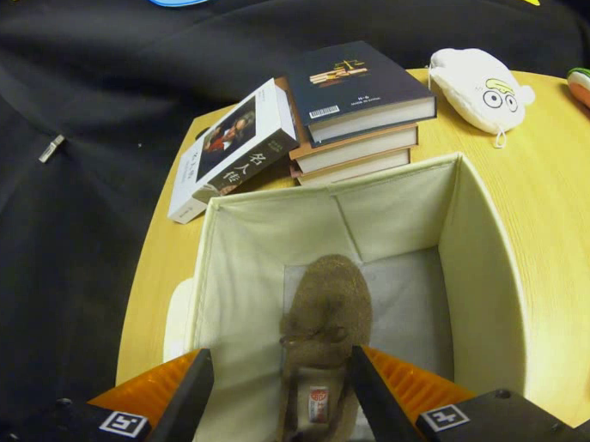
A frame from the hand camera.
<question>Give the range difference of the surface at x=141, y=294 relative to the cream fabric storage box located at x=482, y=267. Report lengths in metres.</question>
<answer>0.27</answer>
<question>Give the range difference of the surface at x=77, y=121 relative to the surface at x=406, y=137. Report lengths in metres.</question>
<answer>0.25</answer>
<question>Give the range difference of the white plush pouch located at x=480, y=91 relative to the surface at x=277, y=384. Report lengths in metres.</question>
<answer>0.06</answer>
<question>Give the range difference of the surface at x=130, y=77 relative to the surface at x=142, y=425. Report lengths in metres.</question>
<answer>0.48</answer>
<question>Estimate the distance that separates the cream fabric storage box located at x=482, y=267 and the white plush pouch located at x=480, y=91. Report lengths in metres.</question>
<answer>0.33</answer>
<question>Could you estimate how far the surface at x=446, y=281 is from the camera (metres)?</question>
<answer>0.27</answer>
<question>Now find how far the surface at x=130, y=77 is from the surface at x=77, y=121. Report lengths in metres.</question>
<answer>0.22</answer>
